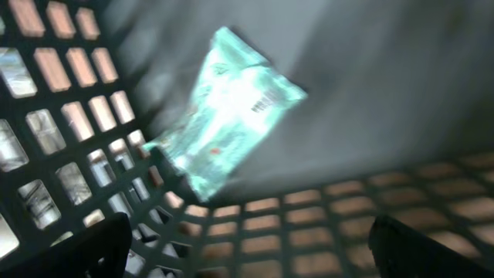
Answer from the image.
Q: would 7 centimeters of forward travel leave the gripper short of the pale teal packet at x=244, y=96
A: yes
